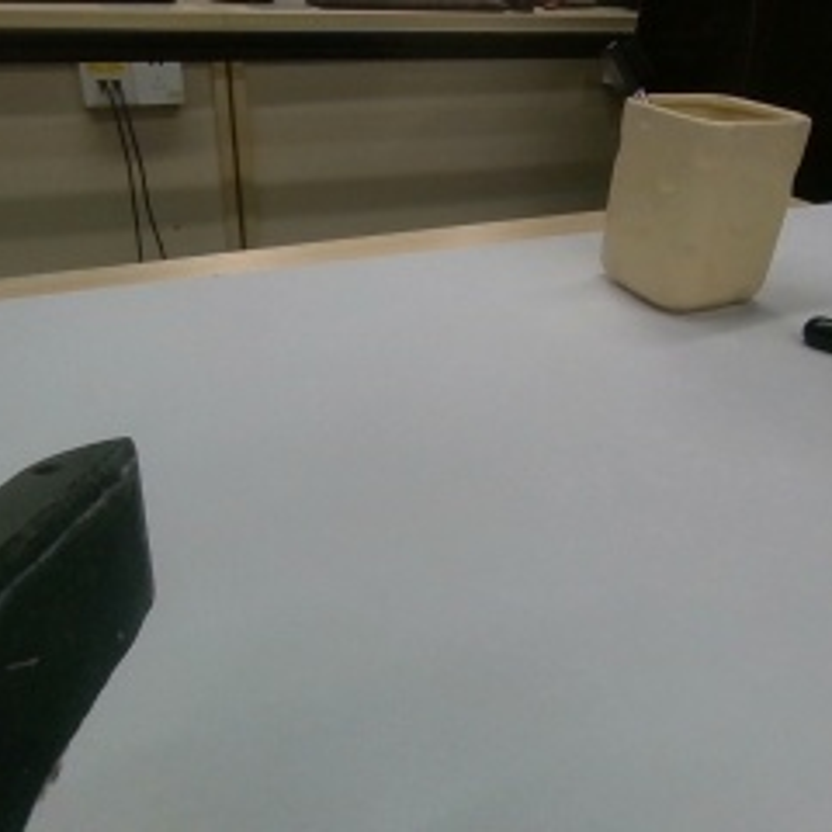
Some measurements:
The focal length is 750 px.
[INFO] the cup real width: 3.8 inches
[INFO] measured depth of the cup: 15.3 inches
